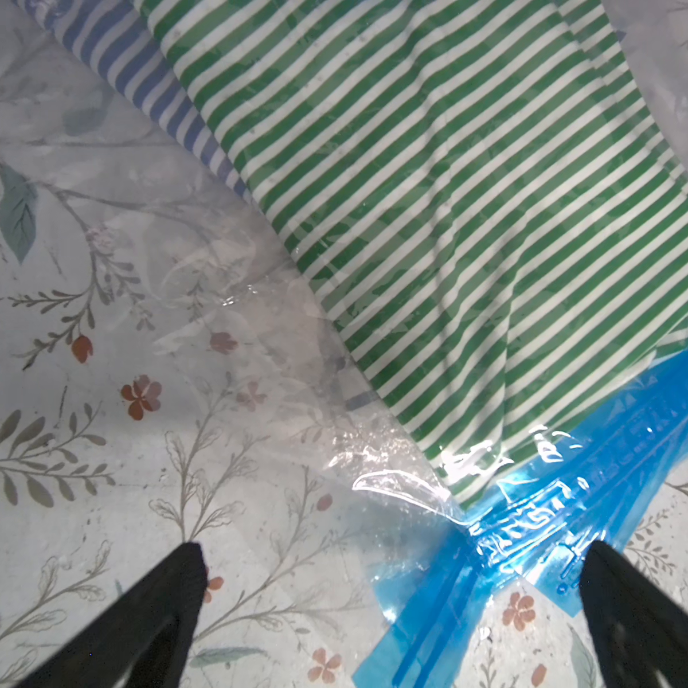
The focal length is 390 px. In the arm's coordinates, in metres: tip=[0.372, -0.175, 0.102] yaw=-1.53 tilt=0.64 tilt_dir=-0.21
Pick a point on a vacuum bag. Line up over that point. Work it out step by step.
Vacuum bag: pixel (198, 285)
Spot straight below the gripper: (357, 488)
Offset right in the image ≈ -0.074 m
Offset up in the image ≈ 0.086 m
Image right, in the arm's axes = (cos(yaw), sin(yaw)) = (cos(-1.53), sin(-1.53)) = (0.041, -0.999)
Image up, in the arm's axes = (-sin(yaw), cos(yaw)) = (0.999, 0.041)
Move = offset right × image right + offset up × image up = -0.074 × (0.041, -0.999) + 0.086 × (0.999, 0.041) = (0.083, 0.077) m
New position = tip + move = (0.372, -0.175) + (0.083, 0.077) = (0.455, -0.098) m
Distance to move = √(0.083² + 0.077²) = 0.113 m
Lined up already (within 0.02 m)? 0.113 ≥ 0.02, so no
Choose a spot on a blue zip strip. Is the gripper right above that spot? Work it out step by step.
Blue zip strip: pixel (645, 453)
Spot straight below the gripper: (357, 488)
Offset right in the image ≈ 0.137 m
Offset up in the image ≈ 0.012 m
Image right, in the arm's axes = (cos(yaw), sin(yaw)) = (cos(-1.53), sin(-1.53)) = (0.041, -0.999)
Image up, in the arm's axes = (-sin(yaw), cos(yaw)) = (0.999, 0.041)
Move = offset right × image right + offset up × image up = 0.137 × (0.041, -0.999) + 0.012 × (0.999, 0.041) = (0.018, -0.136) m
New position = tip + move = (0.372, -0.175) + (0.018, -0.136) = (0.390, -0.311) m
Distance to move = √(0.018² + (-0.136)²) = 0.137 m
Lined up (within 0.02 m)? 0.137 ≥ 0.02, so no
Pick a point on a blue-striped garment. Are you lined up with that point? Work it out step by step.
Blue-striped garment: pixel (151, 89)
Spot straight below the gripper: (357, 488)
Offset right in the image ≈ -0.098 m
Offset up in the image ≈ 0.173 m
Image right, in the arm's axes = (cos(yaw), sin(yaw)) = (cos(-1.53), sin(-1.53)) = (0.041, -0.999)
Image up, in the arm's axes = (-sin(yaw), cos(yaw)) = (0.999, 0.041)
Move = offset right × image right + offset up × image up = -0.098 × (0.041, -0.999) + 0.173 × (0.999, 0.041) = (0.169, 0.105) m
New position = tip + move = (0.372, -0.175) + (0.169, 0.105) = (0.541, -0.070) m
Distance to move = √(0.169² + 0.105²) = 0.199 m
Lined up (within 0.02 m)? 0.199 ≥ 0.02, so no
